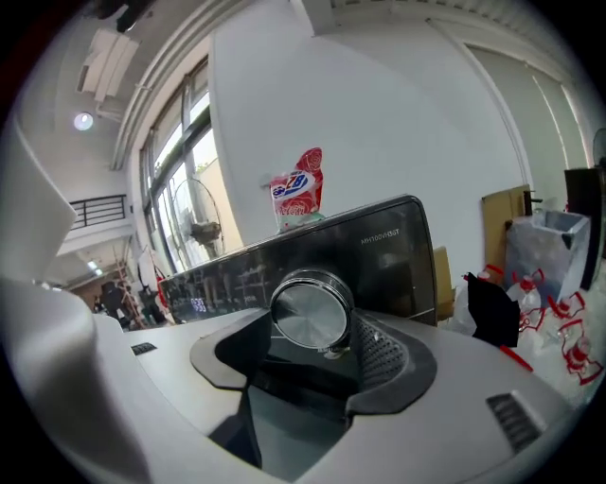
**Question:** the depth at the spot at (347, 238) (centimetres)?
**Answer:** Approximately 10.0 cm.

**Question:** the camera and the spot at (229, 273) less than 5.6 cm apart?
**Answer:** No.

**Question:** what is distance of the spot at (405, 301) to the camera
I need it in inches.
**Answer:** Approximately 3.8 in.

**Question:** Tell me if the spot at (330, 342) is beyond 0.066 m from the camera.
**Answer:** Yes.

